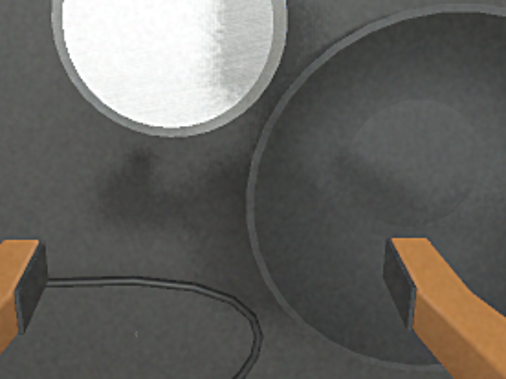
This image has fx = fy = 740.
fingertip distance (the can) (centimeters) ... 7.7
the bowl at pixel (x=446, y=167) side relative to gripper (left/right) ... right
L/R of the spot at pixel (x=462, y=97) w.r.t. gripper ... right
forward gap from the gripper tips along the gripper's pointing direction to the bowl (centimeters) ... 17.5
the spot at pixel (x=462, y=97) distance along gripper axis (centimeters) ... 17.5
